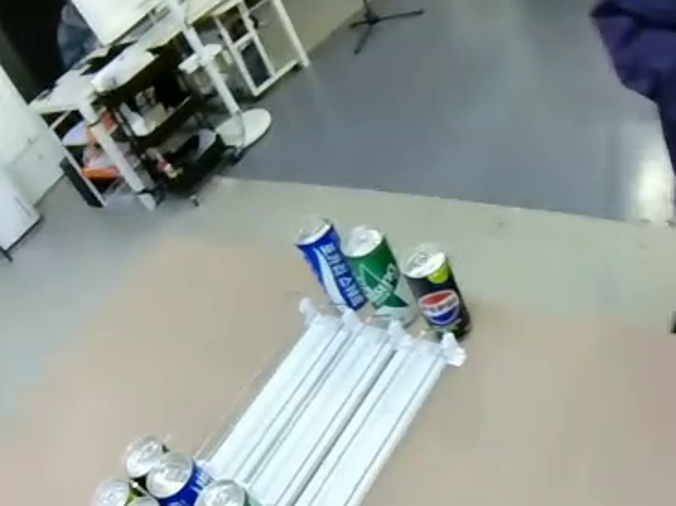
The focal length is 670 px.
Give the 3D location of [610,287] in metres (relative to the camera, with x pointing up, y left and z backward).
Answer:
(-0.092, -0.794, -1.849)

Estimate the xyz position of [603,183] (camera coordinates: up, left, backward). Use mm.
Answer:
(257, -907, -2189)

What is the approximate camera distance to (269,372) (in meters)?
0.860

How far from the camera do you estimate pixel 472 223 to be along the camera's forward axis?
2.300 metres

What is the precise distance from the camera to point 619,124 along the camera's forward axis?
2403 mm

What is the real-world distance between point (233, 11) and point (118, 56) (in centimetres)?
119.2

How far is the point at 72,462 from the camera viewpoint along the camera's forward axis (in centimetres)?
89.9

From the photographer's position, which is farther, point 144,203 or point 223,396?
point 144,203

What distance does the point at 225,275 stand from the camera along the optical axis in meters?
1.062

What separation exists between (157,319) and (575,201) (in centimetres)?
158.7

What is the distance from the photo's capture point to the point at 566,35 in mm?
3060

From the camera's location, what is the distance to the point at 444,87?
10.168 ft

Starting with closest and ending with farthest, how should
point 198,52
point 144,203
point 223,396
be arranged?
1. point 223,396
2. point 198,52
3. point 144,203

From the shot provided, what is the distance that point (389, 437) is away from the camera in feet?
2.289

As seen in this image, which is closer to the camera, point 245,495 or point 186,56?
point 245,495

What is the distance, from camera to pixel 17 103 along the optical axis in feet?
13.686

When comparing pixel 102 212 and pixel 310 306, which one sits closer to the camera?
pixel 310 306

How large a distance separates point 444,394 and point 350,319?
0.172 m

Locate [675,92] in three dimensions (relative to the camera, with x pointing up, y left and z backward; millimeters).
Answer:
(179, -351, -637)

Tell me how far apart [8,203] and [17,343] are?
1208 millimetres

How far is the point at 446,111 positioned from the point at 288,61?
1.497m

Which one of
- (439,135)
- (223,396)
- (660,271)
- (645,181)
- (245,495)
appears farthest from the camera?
(439,135)

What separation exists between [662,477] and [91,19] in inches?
127.77
